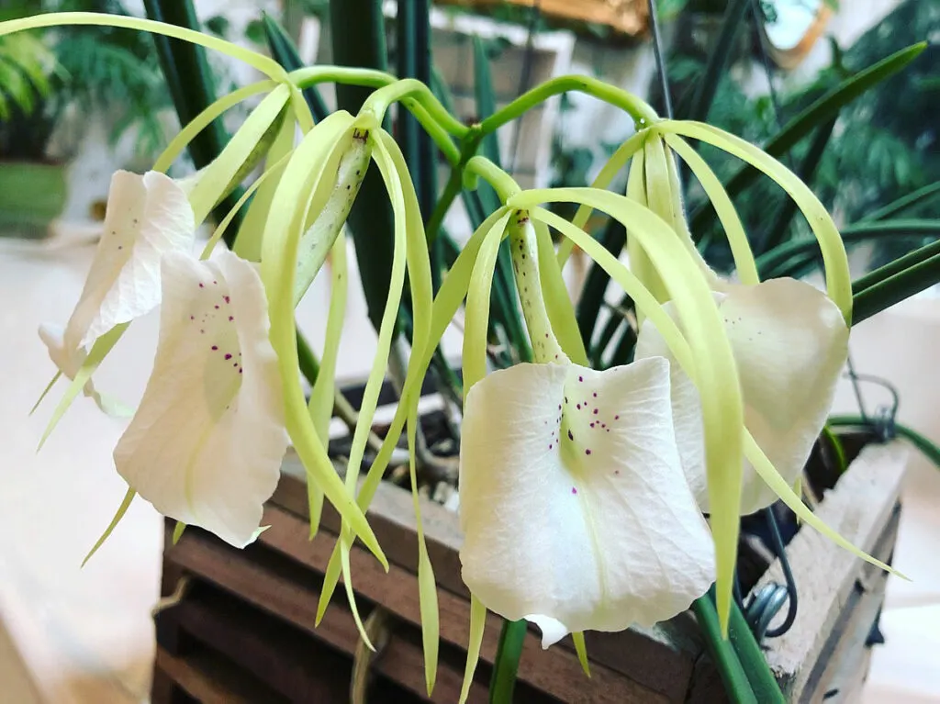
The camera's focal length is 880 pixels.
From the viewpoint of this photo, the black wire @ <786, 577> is 19.9cm away.
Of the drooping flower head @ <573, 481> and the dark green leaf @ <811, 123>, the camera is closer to the drooping flower head.
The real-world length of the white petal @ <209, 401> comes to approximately 4.4cm.
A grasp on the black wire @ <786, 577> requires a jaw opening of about 0.2cm.
